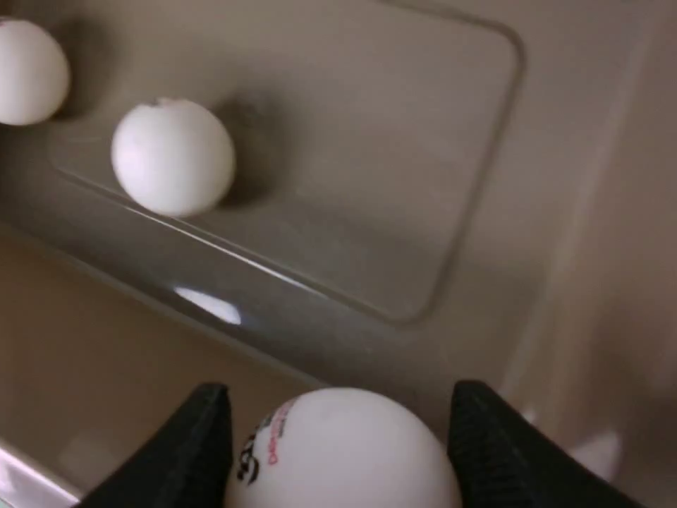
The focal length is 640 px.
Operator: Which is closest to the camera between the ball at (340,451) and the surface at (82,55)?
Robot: The ball at (340,451).
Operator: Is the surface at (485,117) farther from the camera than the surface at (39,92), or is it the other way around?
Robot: The surface at (39,92).
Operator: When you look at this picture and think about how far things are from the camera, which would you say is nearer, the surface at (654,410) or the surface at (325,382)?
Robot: The surface at (654,410).
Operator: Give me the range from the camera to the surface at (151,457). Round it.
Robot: 3 inches.
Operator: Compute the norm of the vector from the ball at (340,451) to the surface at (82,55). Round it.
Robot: 9 inches.
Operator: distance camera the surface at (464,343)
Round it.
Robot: 8 inches.
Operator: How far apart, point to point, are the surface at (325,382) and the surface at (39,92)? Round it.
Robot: 6 inches.
